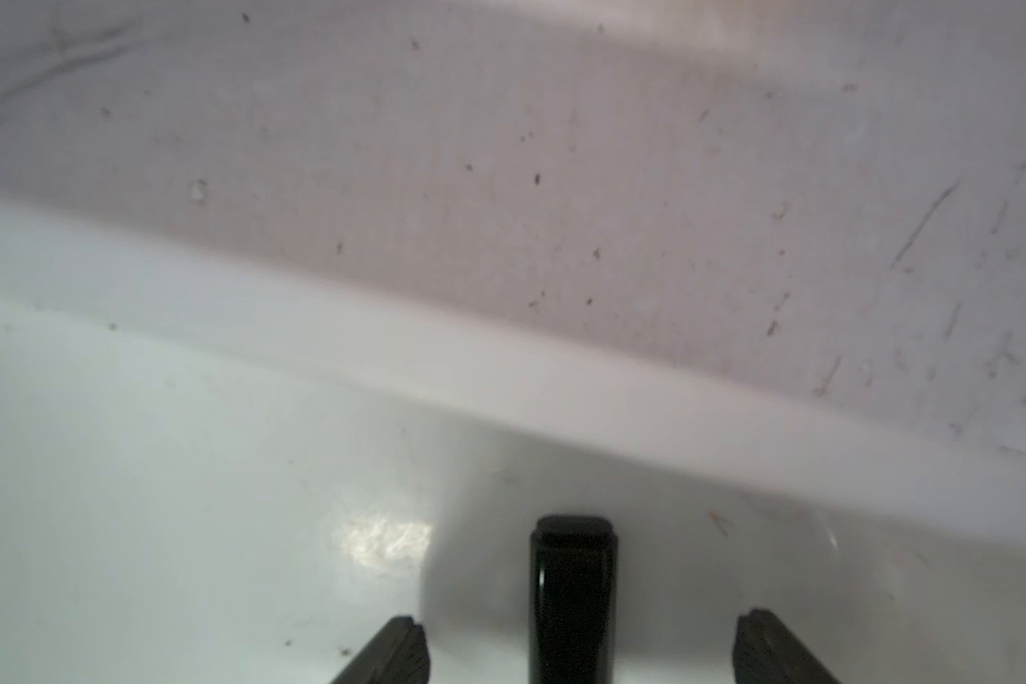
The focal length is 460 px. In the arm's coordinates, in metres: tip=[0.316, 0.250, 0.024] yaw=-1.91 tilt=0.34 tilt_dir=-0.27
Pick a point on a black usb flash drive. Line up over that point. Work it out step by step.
Black usb flash drive: pixel (570, 650)
Going straight down, the gripper lands at: (579, 640)
Gap right in the picture ≈ -0.002 m
Gap up in the picture ≈ -0.003 m
Picture right, in the arm's axes = (cos(yaw), sin(yaw)) = (cos(-1.91), sin(-1.91)) = (-0.333, -0.943)
Picture up, in the arm's axes = (-sin(yaw), cos(yaw)) = (0.943, -0.333)
Move = gap right * picture right + gap up * picture up = -0.002 * (-0.333, -0.943) + (-0.003) * (0.943, -0.333) = (-0.002, 0.003) m
Goal = tip + move = (0.316, 0.250) + (-0.002, 0.003) = (0.314, 0.253) m
Length of the move = sqrt((-0.002)^2 + 0.003^2) = 0.004 m
Lined up before the move (within 0.02 m)? 0.004 < 0.02, so yes
